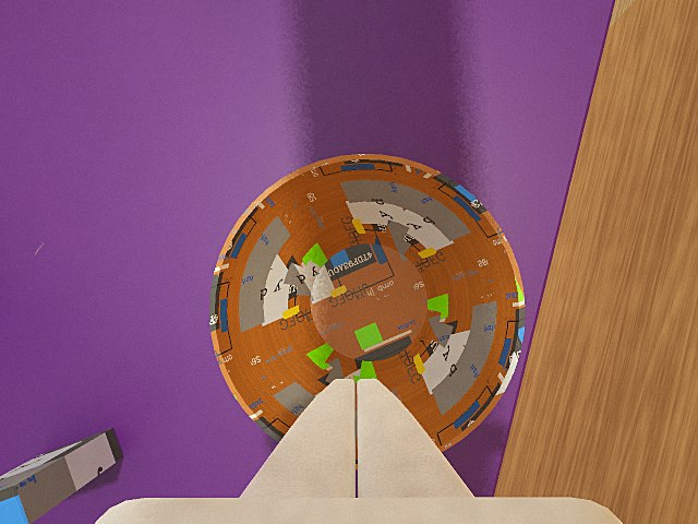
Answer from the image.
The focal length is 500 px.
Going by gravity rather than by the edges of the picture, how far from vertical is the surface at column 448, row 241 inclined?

35 degrees

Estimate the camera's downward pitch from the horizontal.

85 degrees

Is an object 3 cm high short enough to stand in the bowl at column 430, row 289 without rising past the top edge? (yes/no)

yes

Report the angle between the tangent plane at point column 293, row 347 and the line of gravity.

38 degrees

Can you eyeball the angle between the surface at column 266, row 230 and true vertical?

29 degrees

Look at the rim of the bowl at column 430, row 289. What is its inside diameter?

13 cm

